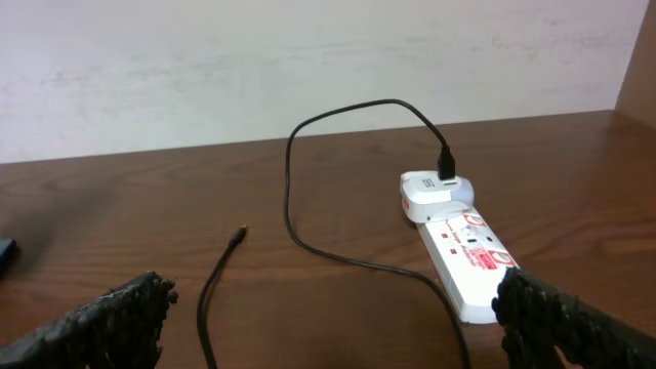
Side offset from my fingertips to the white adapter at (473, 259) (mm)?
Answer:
128 millimetres to the right.
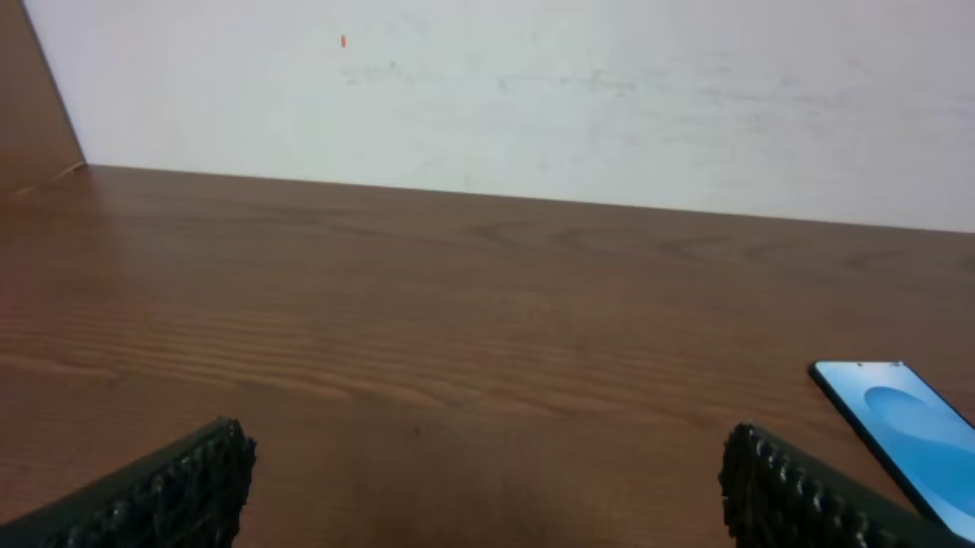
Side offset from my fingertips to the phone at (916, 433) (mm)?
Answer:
270 millimetres to the right.
